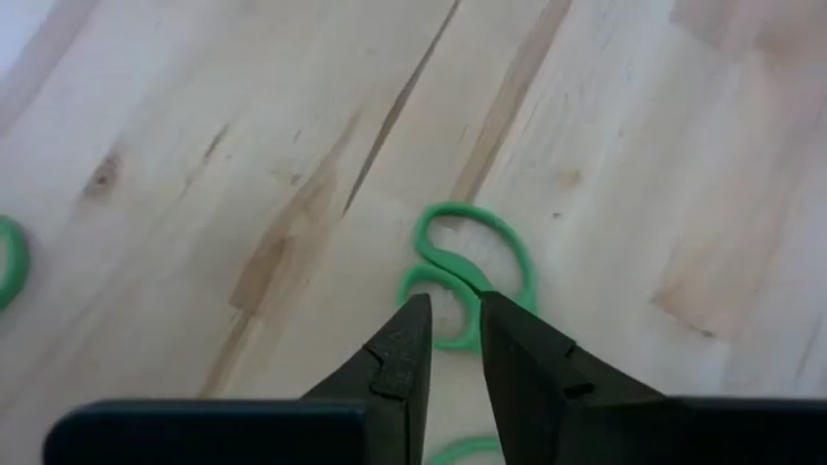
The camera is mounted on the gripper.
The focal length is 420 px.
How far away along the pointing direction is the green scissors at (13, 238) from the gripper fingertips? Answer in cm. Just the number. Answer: 3.9
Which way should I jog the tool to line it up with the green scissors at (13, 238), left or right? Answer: left
